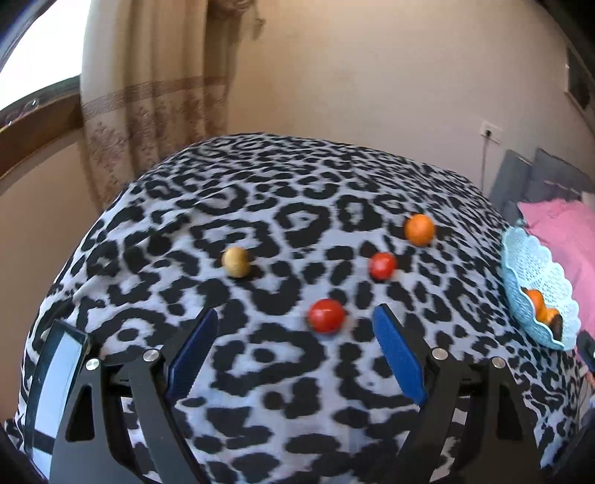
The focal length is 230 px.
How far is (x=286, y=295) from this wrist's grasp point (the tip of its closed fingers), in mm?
69

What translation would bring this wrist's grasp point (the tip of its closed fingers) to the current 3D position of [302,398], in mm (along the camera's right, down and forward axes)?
(6, 71, 2)

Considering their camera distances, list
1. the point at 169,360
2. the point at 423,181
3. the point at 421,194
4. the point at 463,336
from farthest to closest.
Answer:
the point at 423,181 > the point at 421,194 > the point at 463,336 > the point at 169,360

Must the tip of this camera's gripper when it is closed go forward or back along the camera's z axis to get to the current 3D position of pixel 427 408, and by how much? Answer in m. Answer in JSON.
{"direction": "back", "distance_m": 0.086}

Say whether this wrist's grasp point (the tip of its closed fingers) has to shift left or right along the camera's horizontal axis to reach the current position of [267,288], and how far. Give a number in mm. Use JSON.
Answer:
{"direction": "left", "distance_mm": 24}

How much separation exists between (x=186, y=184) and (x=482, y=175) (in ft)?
5.08

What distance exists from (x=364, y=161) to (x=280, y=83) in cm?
86.4

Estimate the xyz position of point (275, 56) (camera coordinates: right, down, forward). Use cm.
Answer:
(-9.8, -96.0, 86.4)

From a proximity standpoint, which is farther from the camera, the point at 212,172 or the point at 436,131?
the point at 436,131

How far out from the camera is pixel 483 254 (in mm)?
266

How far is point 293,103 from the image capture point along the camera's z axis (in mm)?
1024

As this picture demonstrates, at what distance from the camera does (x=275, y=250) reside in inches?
9.31

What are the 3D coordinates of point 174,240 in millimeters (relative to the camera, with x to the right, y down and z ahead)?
(-130, -6, 224)

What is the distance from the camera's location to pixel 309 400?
13.2 centimetres

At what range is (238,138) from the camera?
0.47 m

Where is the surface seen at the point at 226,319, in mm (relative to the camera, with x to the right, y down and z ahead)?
(-55, 60, 174)

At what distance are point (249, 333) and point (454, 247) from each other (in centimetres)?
28.9

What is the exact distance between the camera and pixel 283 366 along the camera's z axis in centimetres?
15.0

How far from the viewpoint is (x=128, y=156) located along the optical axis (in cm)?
47.3

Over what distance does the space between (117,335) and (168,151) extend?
2.258 ft

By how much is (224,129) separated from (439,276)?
126.6 centimetres

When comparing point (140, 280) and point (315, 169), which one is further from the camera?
point (315, 169)

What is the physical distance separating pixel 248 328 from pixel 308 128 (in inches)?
45.64

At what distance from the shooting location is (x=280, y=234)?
25.4cm

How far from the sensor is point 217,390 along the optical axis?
12.9 centimetres

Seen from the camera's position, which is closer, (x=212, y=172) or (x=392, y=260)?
(x=392, y=260)

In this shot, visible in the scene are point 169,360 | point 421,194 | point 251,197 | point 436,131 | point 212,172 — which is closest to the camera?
point 169,360
